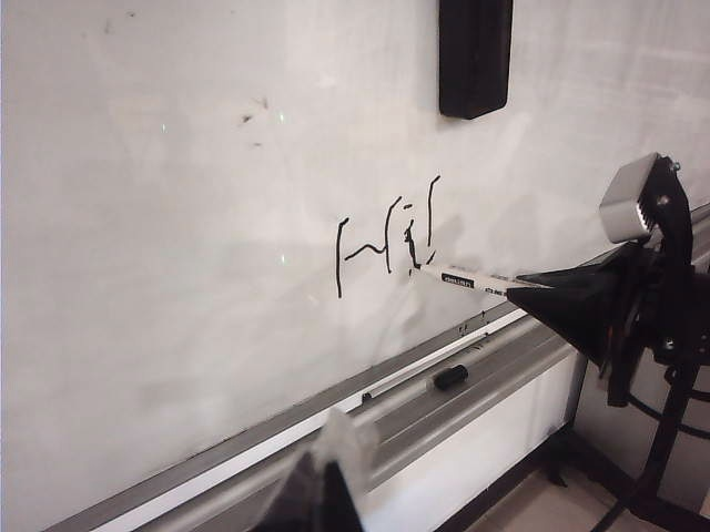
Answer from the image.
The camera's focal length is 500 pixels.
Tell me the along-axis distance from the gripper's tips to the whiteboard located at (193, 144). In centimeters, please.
11.3 centimeters

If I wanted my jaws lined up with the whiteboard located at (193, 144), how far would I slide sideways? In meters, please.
0.078 meters left

